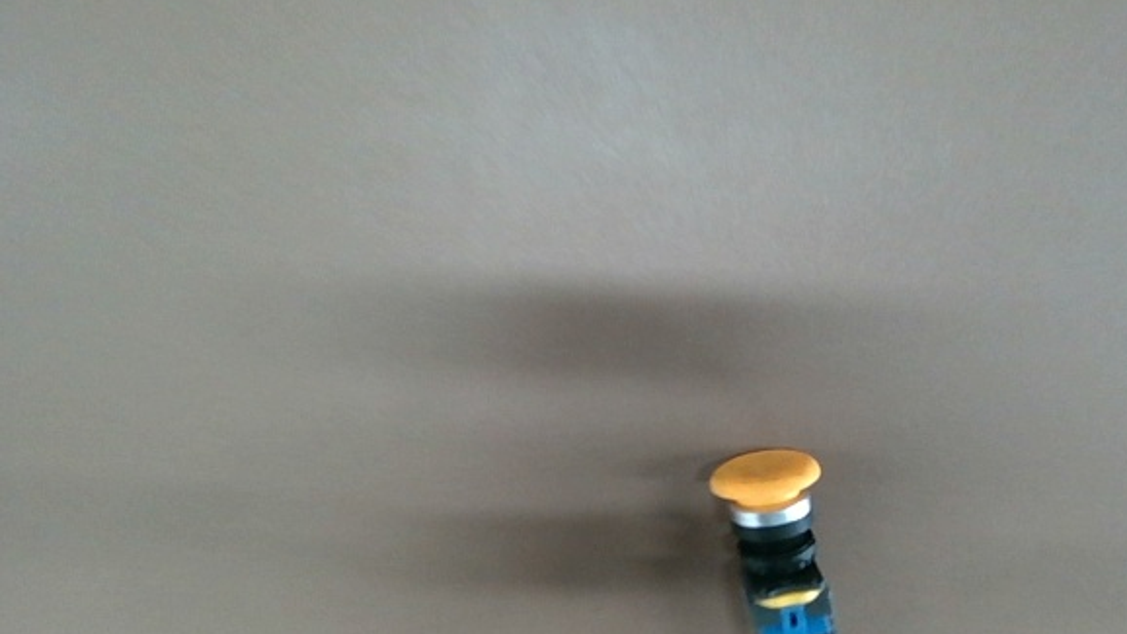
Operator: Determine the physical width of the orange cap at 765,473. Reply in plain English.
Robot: Measured across, the orange cap at 765,473 comes to 3.8 centimetres.
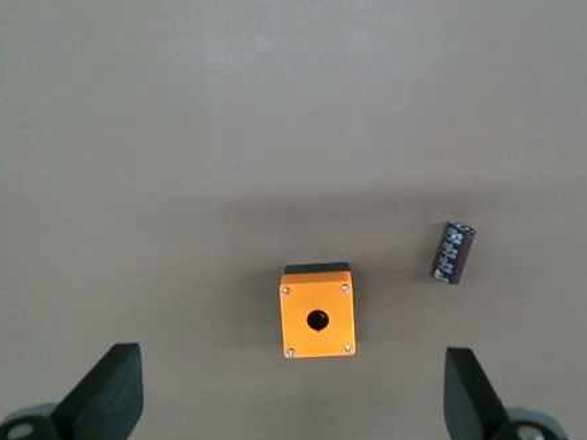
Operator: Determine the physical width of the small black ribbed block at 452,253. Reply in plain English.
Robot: Measured across, the small black ribbed block at 452,253 comes to 3.3 centimetres.
